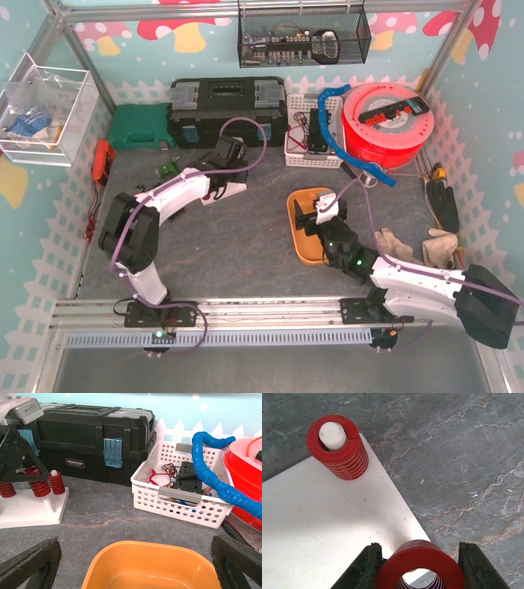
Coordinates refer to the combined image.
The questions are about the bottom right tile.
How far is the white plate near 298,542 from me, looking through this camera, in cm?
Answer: Approx. 17.7 cm.
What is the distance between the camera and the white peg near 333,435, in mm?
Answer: Approx. 138 mm.
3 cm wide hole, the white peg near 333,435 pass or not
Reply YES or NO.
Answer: YES.
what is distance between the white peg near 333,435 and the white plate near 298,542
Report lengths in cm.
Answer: Approx. 8.8 cm.
